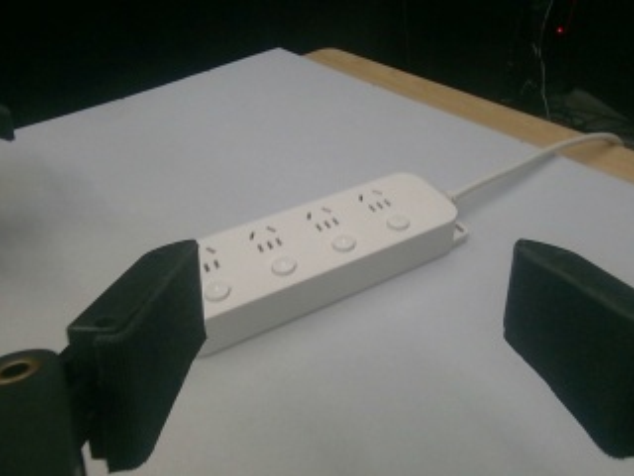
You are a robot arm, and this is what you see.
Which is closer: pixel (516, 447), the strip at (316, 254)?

Pixel (516, 447).

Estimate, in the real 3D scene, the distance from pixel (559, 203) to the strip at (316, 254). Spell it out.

Twenty-two centimetres.

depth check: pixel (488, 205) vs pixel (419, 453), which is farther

Pixel (488, 205).

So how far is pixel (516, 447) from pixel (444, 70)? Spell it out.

One hundred fifty-seven centimetres.

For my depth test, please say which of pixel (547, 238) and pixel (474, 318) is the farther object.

Pixel (547, 238).

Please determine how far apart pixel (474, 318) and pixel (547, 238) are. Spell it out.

Ten centimetres.

